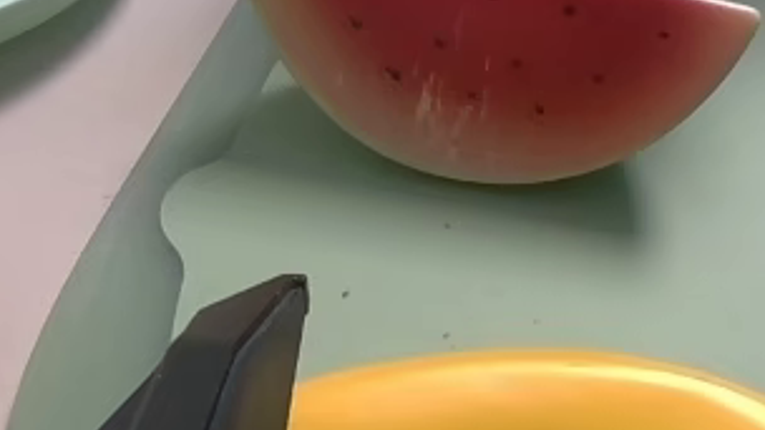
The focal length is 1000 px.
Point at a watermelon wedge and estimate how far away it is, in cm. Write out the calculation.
Pixel: (484, 64)
Endpoints: (259, 10), (687, 113)
Apparent size = √((687 - 259)² + (113 - 10)²) = 440 px
Actual size ≈ 10.9 cm
Distance = focal length × actual size / apparent size = 1000 × 10.9 / 440 = 24.8 cm
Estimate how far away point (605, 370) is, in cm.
20.4
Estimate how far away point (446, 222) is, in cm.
26.7
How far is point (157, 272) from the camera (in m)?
0.25
